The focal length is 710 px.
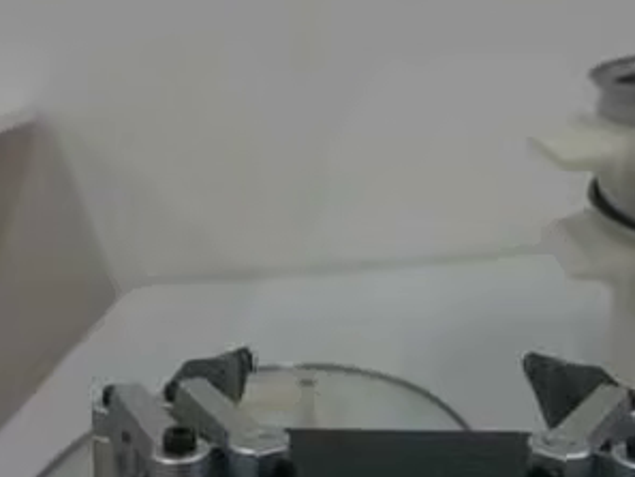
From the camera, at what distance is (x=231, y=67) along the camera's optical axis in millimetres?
737

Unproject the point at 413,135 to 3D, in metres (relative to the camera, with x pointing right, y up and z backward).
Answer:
(0.102, 0.108, -0.736)

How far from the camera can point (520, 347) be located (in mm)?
561

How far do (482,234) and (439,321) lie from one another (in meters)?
0.17

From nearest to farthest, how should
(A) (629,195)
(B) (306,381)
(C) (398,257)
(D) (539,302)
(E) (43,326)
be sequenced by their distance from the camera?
(A) (629,195), (B) (306,381), (D) (539,302), (C) (398,257), (E) (43,326)

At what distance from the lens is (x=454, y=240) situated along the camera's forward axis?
76.8cm

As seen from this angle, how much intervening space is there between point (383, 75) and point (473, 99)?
96mm

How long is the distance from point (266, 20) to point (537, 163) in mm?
320

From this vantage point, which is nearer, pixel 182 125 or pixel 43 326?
pixel 182 125

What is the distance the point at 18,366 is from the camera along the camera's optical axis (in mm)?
888

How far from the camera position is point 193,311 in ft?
2.35

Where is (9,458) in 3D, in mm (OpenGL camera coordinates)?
(-216, -155, -519)

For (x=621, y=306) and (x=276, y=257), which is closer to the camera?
(x=621, y=306)

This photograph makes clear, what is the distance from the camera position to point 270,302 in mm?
710

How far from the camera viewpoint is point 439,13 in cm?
69.1

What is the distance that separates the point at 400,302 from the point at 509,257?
0.495 feet

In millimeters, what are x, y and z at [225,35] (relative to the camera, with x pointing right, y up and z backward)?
(-94, 210, -727)

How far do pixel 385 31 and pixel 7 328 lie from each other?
56.7 cm

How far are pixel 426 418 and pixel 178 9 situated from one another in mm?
482

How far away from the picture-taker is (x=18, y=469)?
0.50 m

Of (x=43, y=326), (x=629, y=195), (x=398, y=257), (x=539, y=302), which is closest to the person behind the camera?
(x=629, y=195)

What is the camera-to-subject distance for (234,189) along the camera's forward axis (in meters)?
0.78

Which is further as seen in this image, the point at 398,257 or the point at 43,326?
the point at 43,326
